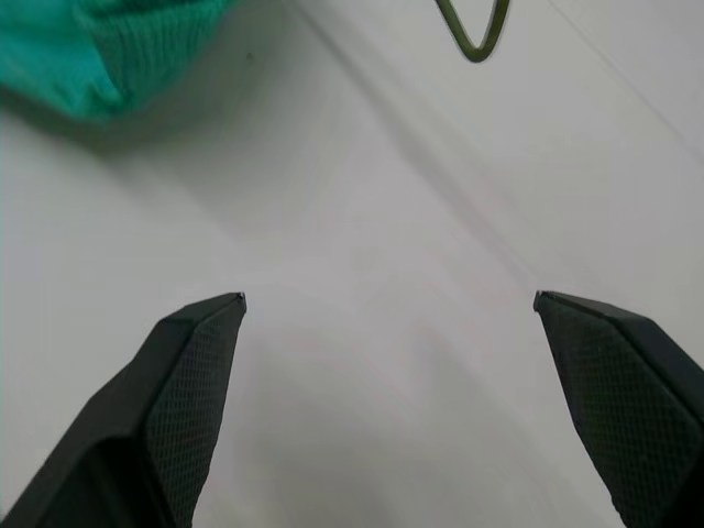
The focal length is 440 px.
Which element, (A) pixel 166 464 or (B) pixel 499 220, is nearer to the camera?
(A) pixel 166 464

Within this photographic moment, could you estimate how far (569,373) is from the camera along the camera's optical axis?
0.283 ft

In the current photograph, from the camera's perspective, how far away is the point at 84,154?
0.151 meters

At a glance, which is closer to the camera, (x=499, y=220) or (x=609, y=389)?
(x=609, y=389)

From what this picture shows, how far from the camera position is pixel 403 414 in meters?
0.133

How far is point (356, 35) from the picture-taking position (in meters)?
0.228

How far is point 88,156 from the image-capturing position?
0.151 metres

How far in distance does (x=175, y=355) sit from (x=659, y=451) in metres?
0.074

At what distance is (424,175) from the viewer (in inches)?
8.25

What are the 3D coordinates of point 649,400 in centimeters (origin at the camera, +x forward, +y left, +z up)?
(6.4, -4.6, -2.1)

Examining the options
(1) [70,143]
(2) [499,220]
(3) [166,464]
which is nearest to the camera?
(3) [166,464]

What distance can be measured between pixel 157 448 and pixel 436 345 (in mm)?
115

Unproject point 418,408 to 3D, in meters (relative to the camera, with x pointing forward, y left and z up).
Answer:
(0.136, -0.022, -0.046)

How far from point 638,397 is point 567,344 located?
0.071ft

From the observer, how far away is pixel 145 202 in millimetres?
155

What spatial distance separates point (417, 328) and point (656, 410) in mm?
102

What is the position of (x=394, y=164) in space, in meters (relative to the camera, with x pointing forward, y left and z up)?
(0.207, -0.022, 0.048)

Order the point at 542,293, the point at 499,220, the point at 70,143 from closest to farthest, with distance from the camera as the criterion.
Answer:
the point at 542,293
the point at 70,143
the point at 499,220

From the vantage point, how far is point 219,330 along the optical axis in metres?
0.085

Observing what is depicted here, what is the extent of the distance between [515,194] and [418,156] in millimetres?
55

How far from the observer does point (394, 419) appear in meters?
0.131

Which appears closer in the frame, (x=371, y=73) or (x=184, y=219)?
(x=184, y=219)
